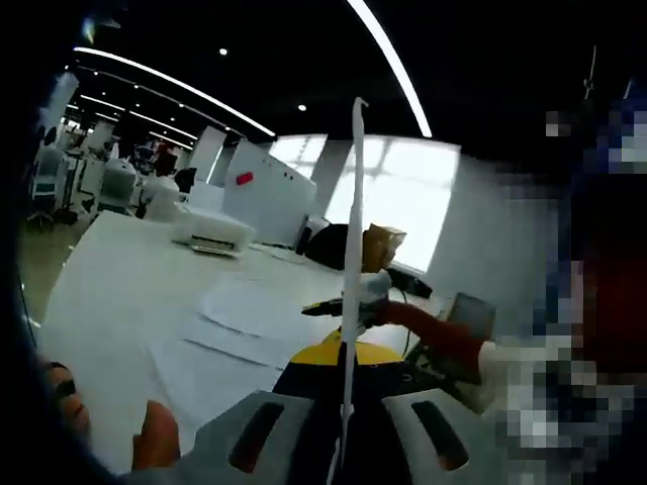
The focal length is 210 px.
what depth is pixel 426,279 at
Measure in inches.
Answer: Its depth is about 99.6 inches.
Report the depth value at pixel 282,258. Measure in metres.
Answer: I'd say 1.291 metres.
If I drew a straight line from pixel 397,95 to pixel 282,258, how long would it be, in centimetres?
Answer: Roughly 264.9 centimetres in a straight line.
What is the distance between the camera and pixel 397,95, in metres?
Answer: Around 2.354 metres.
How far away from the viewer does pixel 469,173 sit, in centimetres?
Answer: Pixel 469,173 sits about 240.4 centimetres away.
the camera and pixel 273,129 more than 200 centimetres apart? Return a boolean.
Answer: True
